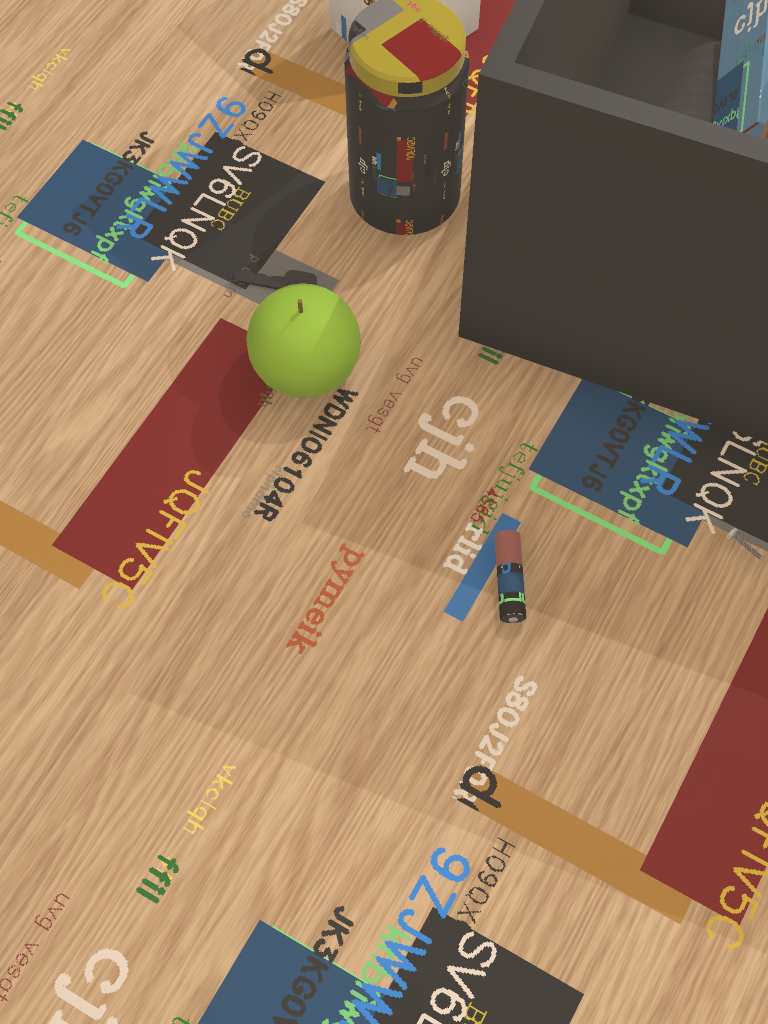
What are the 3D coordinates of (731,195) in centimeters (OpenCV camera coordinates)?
(16.1, -14.7, 65.4)

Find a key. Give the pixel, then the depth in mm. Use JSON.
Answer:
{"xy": [275, 280], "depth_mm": 863}

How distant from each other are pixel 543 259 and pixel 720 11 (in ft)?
0.979

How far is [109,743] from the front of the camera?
73.8 cm

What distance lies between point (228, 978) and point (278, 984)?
2.5cm

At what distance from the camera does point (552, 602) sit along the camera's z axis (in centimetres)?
77.2

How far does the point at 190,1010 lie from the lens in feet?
2.231

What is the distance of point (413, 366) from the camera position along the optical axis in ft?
2.753

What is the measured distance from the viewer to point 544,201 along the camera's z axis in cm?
71.0

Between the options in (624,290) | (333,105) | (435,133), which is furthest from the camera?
(333,105)

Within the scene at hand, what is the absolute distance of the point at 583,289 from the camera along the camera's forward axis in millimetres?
760

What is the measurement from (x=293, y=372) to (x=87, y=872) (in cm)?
28.8

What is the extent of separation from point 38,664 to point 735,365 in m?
0.409

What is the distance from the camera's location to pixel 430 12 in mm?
779

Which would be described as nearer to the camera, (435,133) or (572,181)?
(572,181)

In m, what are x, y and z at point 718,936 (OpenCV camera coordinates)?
(0.165, 0.209, 0.694)

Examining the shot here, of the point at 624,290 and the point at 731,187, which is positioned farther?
the point at 624,290

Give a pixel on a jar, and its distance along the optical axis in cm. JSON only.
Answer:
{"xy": [406, 114], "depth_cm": 77.7}

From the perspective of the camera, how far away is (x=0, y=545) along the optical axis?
78.9cm
